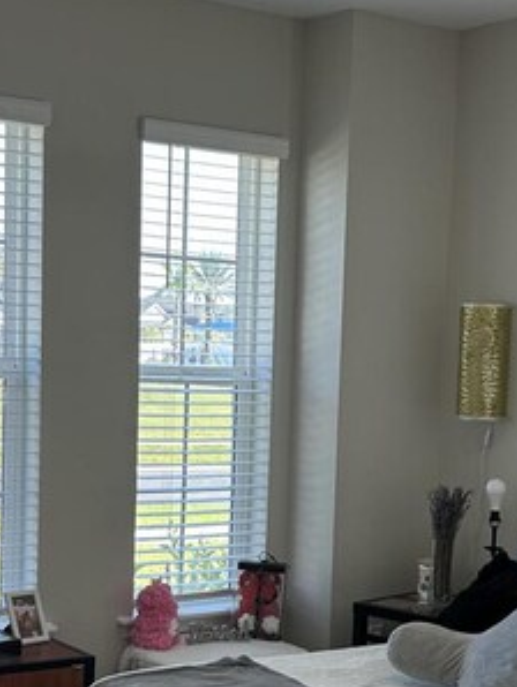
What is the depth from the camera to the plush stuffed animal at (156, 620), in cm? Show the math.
Edges: (155, 580), (155, 652)
Physical size across the view: about 26.2 cm
Apparent size = 652 - 580 = 72 px
Focal length: about 1480 px
Distance = focal length * physical size / apparent size = 1480 * 26.2 / 72 = 538.6 cm
